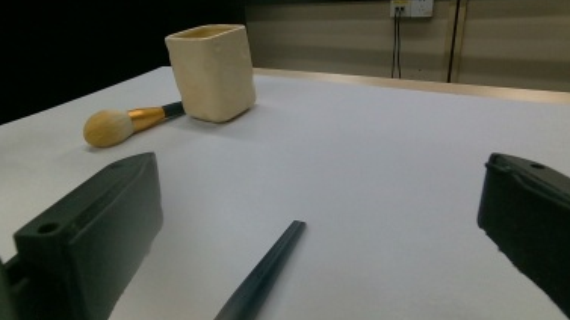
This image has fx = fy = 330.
**Tell me the width of the cup @ (209, 47) in the real world. (in mm) A rough figure will do. Digits only.**
97

**what depth is the makeup brush at
(in mm) A rough figure will do. Digits only.**
387

